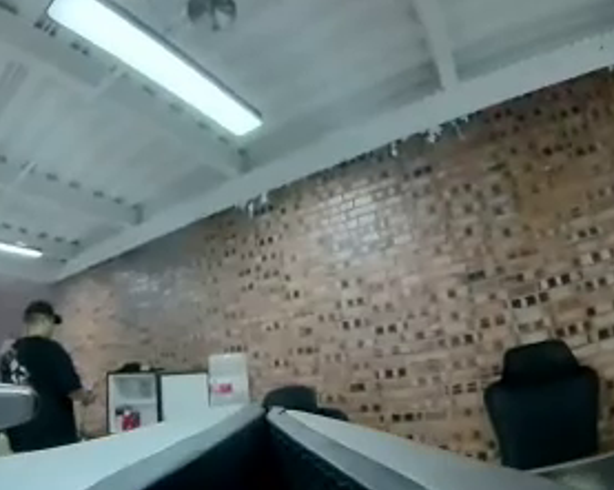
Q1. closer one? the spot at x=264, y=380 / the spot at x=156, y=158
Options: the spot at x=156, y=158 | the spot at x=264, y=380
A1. the spot at x=264, y=380

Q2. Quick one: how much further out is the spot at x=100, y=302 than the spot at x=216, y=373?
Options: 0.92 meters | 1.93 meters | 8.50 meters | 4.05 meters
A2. 1.93 meters

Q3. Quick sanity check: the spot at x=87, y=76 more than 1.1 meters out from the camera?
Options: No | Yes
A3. Yes

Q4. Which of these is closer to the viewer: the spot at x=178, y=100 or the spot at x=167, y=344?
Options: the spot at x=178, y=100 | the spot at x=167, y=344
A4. the spot at x=178, y=100

